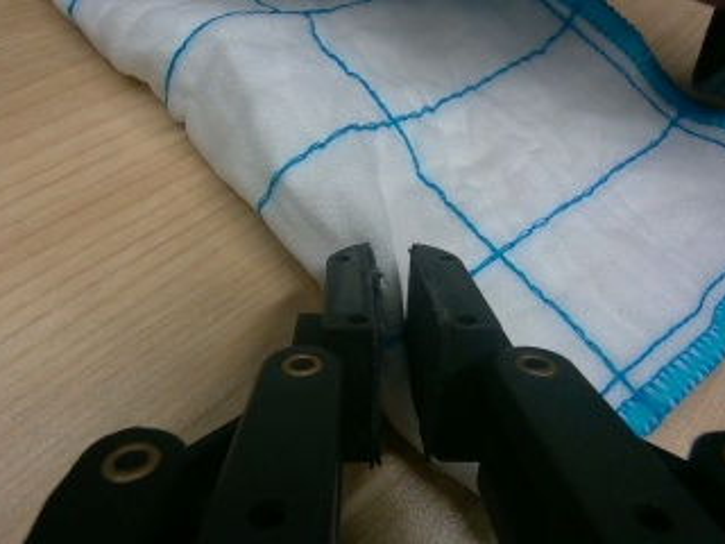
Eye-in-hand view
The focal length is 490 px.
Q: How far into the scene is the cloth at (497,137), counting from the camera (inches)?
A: 5.7 in
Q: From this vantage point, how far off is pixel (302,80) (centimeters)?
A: 12.2 cm
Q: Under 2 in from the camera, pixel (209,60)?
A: Nope
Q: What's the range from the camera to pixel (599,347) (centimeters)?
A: 11.7 cm
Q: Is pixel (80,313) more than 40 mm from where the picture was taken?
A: Yep
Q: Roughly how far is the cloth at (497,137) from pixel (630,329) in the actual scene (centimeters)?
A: 6.4 cm
